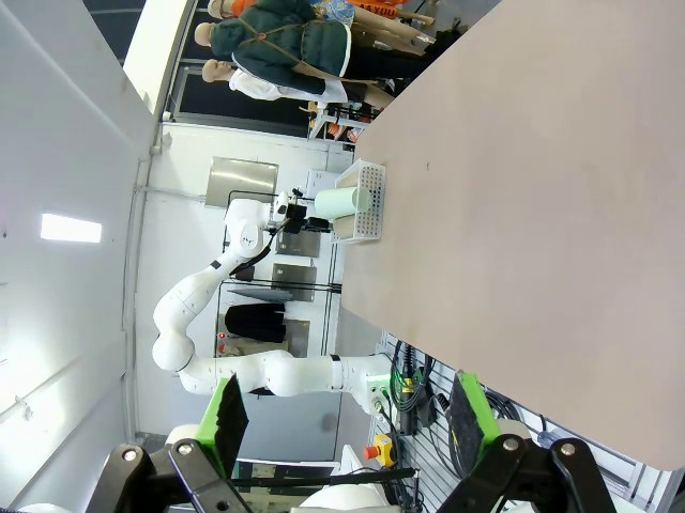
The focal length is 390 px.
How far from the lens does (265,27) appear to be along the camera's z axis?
1812mm

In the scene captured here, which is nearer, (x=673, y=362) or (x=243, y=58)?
(x=673, y=362)

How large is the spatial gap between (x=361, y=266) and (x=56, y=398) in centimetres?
246.2

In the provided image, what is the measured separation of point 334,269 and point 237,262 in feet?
10.853

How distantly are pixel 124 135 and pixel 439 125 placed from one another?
3.280m

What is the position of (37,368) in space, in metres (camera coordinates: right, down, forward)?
(-1.936, 0.622, 1.871)

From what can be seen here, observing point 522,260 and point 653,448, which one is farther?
point 522,260

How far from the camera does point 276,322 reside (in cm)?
425.0

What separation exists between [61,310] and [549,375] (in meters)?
2.876

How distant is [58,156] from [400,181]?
2259mm

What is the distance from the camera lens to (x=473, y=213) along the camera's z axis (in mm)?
573

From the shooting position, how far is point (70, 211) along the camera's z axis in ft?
7.353

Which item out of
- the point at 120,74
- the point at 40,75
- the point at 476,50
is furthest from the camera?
the point at 120,74

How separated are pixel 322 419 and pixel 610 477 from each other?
13.265ft

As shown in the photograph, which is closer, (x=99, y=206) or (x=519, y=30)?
(x=519, y=30)

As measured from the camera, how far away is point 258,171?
4266 mm

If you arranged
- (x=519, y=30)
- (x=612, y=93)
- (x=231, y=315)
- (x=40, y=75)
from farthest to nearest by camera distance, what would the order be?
(x=231, y=315)
(x=40, y=75)
(x=519, y=30)
(x=612, y=93)

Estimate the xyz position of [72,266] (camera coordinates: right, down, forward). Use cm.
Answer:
(-198.3, -2.5, 237.0)

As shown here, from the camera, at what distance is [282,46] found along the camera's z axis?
185.8 centimetres

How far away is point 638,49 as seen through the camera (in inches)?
10.18

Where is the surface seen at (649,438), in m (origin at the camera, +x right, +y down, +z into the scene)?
(0.264, 0.146, 0.239)

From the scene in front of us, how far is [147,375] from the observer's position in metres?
3.944

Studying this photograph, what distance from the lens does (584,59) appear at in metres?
0.335
